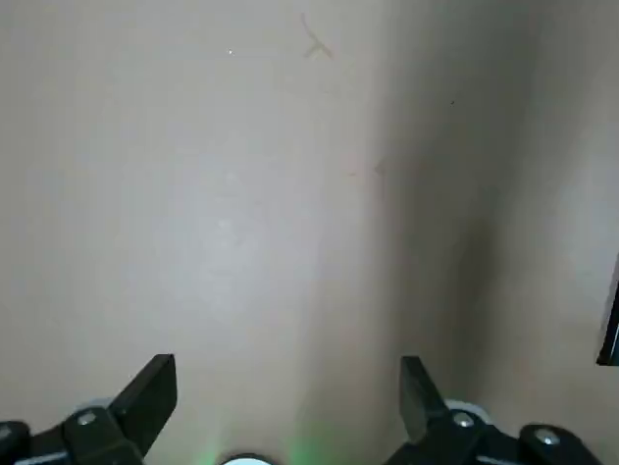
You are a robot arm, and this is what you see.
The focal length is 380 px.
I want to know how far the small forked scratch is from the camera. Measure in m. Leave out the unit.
0.546
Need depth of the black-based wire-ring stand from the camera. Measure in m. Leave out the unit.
not in frame
